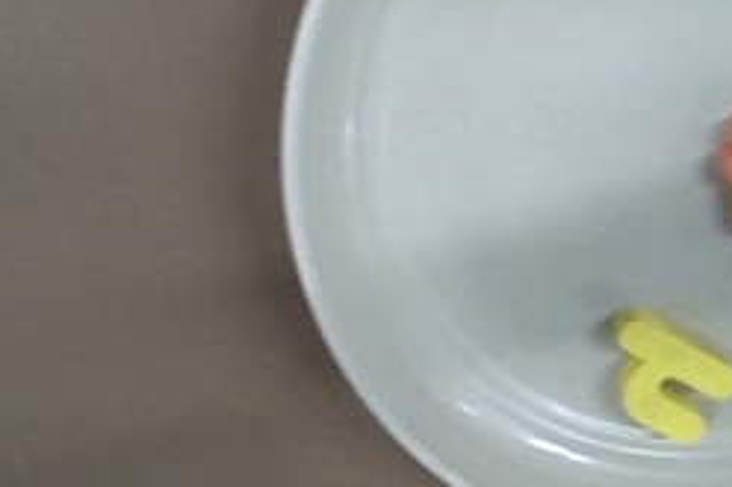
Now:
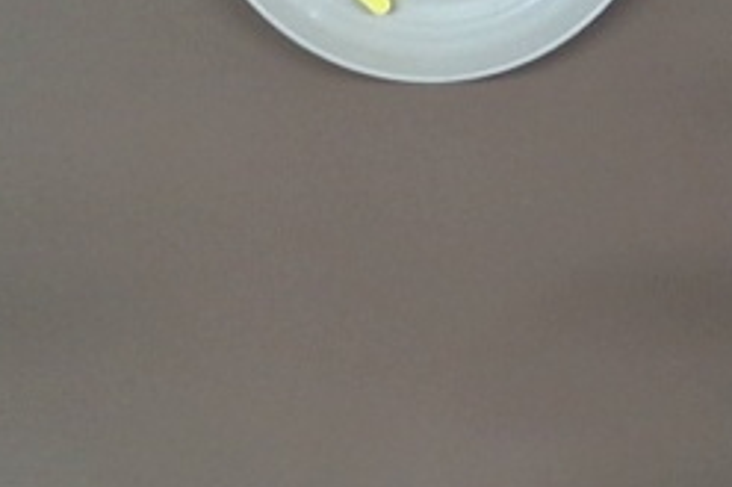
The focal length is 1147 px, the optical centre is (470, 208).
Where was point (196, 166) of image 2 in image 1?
out of view
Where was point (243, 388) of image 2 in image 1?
out of view
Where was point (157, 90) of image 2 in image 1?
out of view
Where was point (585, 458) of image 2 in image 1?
out of view
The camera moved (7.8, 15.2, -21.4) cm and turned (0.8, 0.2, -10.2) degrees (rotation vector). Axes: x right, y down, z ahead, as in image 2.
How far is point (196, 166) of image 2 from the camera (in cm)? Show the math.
Match in image 1: out of view, so can't triangulate
Depth ≈ 52.4 cm
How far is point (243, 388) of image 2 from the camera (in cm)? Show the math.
Match in image 1: out of view, so can't triangulate
Depth ≈ 56.2 cm
